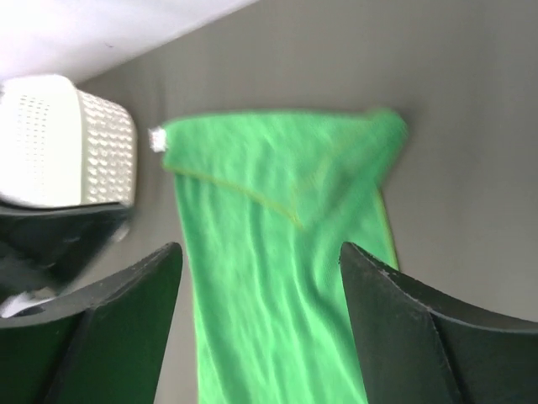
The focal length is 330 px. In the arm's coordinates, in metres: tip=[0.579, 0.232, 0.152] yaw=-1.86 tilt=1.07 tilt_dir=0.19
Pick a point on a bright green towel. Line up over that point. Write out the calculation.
Bright green towel: at (277, 187)
Going straight down, the gripper lands at: (372, 234)
Error right in the picture ≈ -0.087 m
Error up in the picture ≈ 0.039 m
Picture right, in the arm's axes = (cos(yaw), sin(yaw)) = (cos(-1.86), sin(-1.86)) = (-0.285, -0.958)
Picture up, in the arm's axes = (-sin(yaw), cos(yaw)) = (0.958, -0.285)
Move = error right × picture right + error up × picture up = -0.087 × (-0.285, -0.958) + 0.039 × (0.958, -0.285) = (0.062, 0.072) m
New position = tip + move = (0.579, 0.232) + (0.062, 0.072) = (0.641, 0.304) m
Length of the move = √(0.062² + 0.072²) = 0.095 m
Lined up before moving (within 0.02 m)? 0.095 ≥ 0.02, so no
